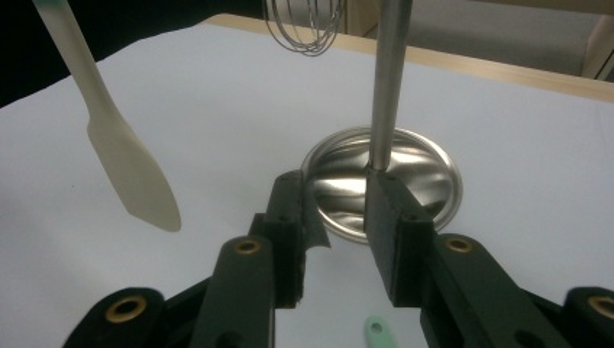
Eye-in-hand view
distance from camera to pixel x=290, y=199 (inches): 3.4
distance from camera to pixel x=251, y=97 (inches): 16.1
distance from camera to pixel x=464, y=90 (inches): 14.9
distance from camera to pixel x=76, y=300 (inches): 9.5
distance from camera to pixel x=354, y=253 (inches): 9.8
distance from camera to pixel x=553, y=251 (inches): 9.2
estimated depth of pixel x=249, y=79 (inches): 17.4
